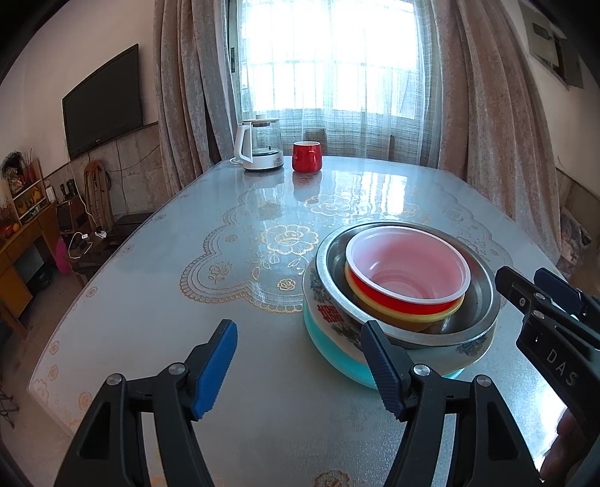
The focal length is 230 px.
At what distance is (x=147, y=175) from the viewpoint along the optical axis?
1.235 m

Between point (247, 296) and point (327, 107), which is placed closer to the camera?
point (247, 296)

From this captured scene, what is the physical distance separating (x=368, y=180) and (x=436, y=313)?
54.7 centimetres

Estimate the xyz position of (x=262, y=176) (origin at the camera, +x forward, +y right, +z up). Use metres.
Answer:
(0.641, -0.106, 0.251)

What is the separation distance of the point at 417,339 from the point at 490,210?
2.118 ft

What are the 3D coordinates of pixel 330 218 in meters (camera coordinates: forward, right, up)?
(0.416, 0.059, 0.079)

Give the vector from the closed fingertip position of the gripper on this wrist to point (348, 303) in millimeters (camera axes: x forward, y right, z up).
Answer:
(25, 35, 6)

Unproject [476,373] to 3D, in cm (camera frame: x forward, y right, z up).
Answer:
(16.3, 18.3, -11.5)

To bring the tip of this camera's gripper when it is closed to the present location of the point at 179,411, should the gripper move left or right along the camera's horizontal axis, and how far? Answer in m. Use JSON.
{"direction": "left", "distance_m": 0.035}

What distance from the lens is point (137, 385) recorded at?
0.061m

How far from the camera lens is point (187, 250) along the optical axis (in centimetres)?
34.5

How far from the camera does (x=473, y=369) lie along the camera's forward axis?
0.549 ft

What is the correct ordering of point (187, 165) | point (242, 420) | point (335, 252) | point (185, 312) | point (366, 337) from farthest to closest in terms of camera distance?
point (187, 165)
point (185, 312)
point (335, 252)
point (242, 420)
point (366, 337)

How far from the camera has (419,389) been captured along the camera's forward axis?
0.206 feet

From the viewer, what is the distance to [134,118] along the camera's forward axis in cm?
95.4

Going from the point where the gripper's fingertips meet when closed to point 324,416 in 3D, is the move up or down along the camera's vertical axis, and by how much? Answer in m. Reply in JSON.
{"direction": "down", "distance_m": 0.091}

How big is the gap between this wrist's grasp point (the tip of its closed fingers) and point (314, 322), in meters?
0.061

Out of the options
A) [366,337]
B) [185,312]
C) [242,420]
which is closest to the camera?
[366,337]

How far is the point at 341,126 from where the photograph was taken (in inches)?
38.66

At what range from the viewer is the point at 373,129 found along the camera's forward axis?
96.8cm

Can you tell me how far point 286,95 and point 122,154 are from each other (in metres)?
1.186

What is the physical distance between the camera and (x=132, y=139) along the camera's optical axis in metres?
1.076

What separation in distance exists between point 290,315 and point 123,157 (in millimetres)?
1704

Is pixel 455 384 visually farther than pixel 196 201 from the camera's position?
No

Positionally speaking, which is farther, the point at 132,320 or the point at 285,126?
the point at 285,126

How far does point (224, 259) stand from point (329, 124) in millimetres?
994

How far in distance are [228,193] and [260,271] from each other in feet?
1.069
